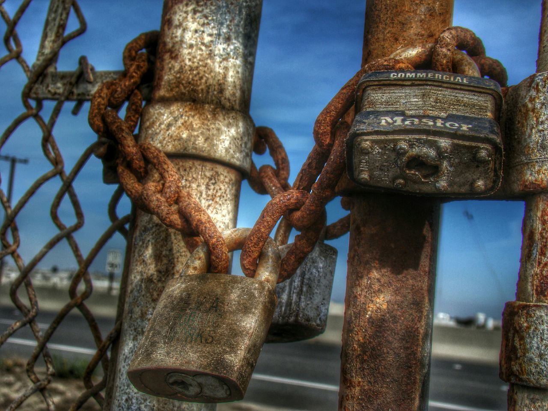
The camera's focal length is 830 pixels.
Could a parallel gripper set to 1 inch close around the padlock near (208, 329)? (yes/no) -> no
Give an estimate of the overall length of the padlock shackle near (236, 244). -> roughly 1.6 inches
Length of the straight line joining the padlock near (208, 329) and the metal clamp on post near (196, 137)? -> roughly 4.5 inches
